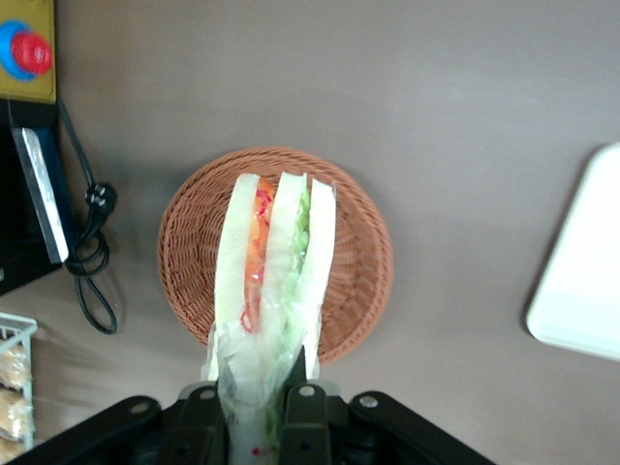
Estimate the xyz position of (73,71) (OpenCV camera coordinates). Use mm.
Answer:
(-305, -212, 475)

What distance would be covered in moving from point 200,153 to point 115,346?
1.103 feet

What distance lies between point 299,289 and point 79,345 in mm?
598

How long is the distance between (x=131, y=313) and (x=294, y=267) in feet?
1.664

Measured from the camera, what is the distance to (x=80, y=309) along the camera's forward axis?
1.878 feet

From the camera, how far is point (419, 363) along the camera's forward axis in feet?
1.770

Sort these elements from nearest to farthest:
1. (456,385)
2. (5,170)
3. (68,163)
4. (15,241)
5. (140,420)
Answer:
1. (140,420)
2. (5,170)
3. (15,241)
4. (68,163)
5. (456,385)

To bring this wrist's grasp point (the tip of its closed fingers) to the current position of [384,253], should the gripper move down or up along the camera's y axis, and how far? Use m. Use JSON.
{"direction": "up", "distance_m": 0.034}

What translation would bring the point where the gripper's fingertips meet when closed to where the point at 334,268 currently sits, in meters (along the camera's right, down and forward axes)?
(0.041, -0.011, 0.336)

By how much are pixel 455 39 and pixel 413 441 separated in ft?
1.485

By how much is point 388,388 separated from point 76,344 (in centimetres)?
49.2

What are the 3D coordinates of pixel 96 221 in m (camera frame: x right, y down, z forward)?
(-0.296, -0.022, 0.511)

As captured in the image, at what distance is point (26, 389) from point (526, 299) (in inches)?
30.43

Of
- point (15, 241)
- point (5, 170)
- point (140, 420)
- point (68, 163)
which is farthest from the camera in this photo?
point (68, 163)

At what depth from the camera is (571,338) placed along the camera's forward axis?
1.659 feet

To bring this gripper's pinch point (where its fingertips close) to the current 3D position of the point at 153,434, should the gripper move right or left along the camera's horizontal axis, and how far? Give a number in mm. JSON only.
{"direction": "left", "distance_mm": 32}

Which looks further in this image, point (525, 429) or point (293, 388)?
point (525, 429)

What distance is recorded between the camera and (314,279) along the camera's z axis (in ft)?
0.470

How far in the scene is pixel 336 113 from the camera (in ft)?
1.501

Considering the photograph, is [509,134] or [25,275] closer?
[509,134]

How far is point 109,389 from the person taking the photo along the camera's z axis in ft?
1.992

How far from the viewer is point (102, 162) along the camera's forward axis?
0.504 metres

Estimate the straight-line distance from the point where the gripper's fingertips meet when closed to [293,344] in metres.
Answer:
0.037

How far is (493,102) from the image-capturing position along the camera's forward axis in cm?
43.7

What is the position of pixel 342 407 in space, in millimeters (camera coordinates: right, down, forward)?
(9, 52, 115)

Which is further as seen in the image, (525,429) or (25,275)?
(525,429)

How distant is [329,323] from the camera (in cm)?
51.1
